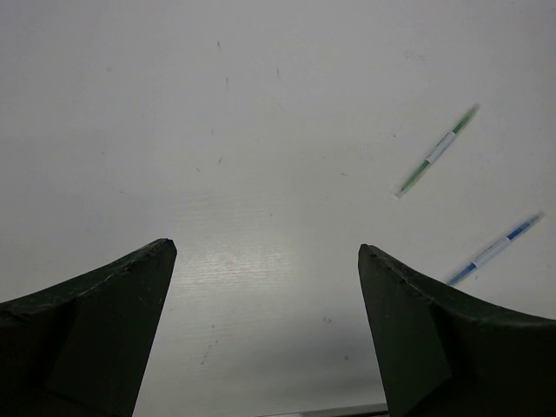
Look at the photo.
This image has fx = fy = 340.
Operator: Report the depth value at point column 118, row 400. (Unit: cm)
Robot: 10 centimeters
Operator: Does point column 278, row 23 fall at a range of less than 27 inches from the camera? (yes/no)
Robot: yes
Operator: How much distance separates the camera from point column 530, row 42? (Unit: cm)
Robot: 42 centimeters
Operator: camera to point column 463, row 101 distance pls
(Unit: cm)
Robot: 40 centimeters
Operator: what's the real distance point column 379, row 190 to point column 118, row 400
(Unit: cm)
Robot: 33 centimeters
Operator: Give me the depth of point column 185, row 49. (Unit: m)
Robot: 0.43 meters
